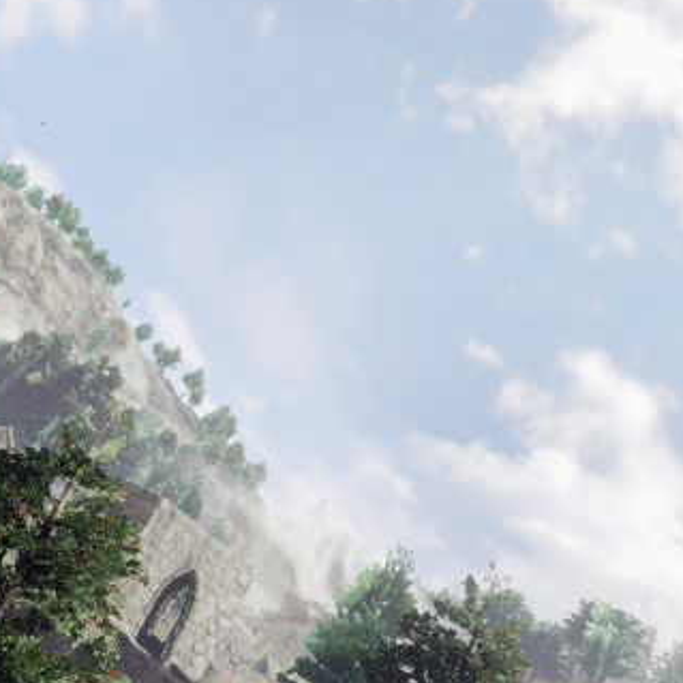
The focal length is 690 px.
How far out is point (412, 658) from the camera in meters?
22.0

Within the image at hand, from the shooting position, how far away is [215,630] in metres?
28.5

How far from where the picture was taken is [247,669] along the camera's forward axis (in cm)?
6160

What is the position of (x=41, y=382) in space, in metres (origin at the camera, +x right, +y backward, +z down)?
(-27.04, -58.46, 3.58)

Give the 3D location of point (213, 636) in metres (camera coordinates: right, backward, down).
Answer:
(-5.42, -28.53, 11.42)

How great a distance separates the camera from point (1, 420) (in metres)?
57.6

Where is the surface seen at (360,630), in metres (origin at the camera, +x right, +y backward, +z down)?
(0.31, -30.05, 11.24)

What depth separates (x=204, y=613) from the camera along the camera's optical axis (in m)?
28.2

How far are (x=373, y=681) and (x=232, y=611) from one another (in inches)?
363

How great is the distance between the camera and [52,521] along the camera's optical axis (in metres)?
13.3

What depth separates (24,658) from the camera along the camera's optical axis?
10.8 m

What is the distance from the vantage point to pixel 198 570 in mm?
27735

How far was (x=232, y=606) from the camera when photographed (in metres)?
29.2
